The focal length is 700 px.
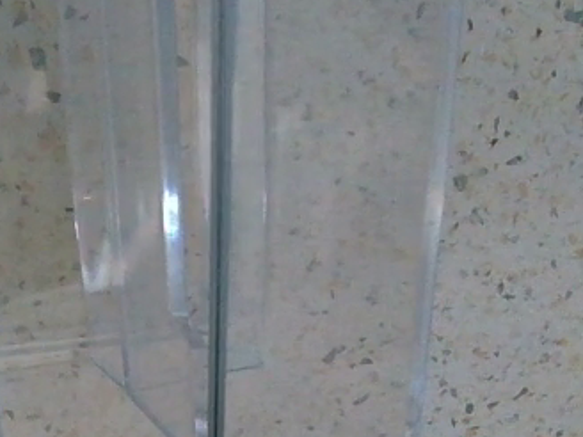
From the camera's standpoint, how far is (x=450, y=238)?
17.7cm

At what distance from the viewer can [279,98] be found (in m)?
0.154

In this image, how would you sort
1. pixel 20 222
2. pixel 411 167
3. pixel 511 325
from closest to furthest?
pixel 20 222
pixel 411 167
pixel 511 325

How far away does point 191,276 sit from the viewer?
160 mm

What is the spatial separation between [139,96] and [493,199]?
89 mm

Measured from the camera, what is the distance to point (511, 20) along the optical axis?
16.5 centimetres

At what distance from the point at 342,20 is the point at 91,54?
53mm

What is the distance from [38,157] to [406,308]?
0.096 m

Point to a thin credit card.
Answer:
(219, 208)

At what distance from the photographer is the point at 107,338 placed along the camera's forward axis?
0.518 feet

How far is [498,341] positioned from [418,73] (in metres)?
0.076

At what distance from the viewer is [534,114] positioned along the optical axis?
173 mm

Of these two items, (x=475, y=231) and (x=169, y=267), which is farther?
(x=475, y=231)

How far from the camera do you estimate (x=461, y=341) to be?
0.187 meters

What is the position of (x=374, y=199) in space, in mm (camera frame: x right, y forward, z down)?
(19, 167, -4)

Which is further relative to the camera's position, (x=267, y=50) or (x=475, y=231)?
(x=475, y=231)

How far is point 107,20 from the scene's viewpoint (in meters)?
0.139

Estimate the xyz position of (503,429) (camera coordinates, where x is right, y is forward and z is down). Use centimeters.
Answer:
(6.0, 20.0, 6.0)
